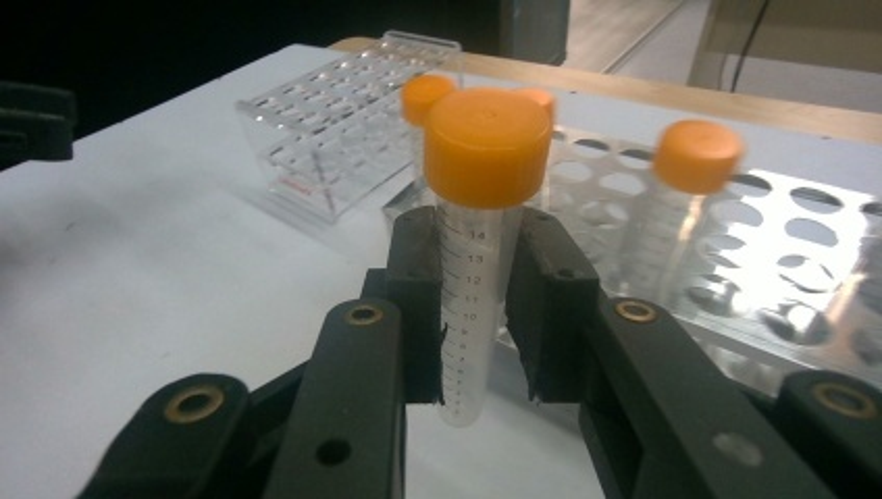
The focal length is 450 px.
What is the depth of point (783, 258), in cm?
15.8
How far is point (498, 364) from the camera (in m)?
0.22
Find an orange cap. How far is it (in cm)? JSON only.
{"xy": [487, 125], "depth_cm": 6.3}
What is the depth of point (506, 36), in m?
1.51
